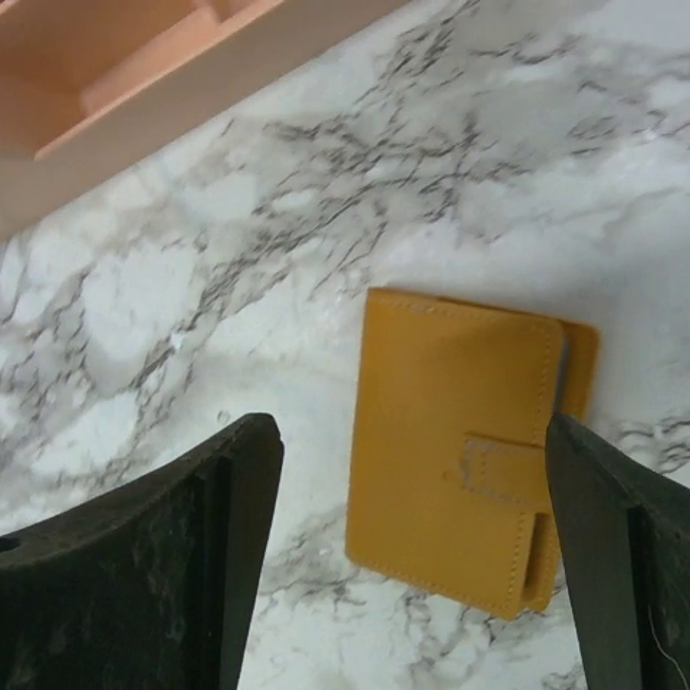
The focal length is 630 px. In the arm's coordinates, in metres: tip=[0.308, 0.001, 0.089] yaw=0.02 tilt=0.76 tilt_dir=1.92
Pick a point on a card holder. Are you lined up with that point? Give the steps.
Card holder: pixel (472, 367)
Going straight down, the gripper lands at: (468, 379)
Gap right in the image ≈ 0.001 m
Gap up in the image ≈ 0.004 m
Image right, in the arm's axes = (cos(yaw), sin(yaw)) = (cos(0.02), sin(0.02)) = (1.000, 0.020)
Image up, in the arm's axes = (-sin(yaw), cos(yaw)) = (-0.020, 1.000)
Move = gap right × image right + gap up × image up = 0.001 × (1.000, 0.020) + 0.004 × (-0.020, 1.000) = (0.001, 0.004) m
Target = tip + move = (0.308, 0.001) + (0.001, 0.004) = (0.309, 0.005) m
Distance to move = √(0.001² + 0.004²) = 0.004 m
Lined up (within 0.02 m)? 0.004 < 0.02, so yes
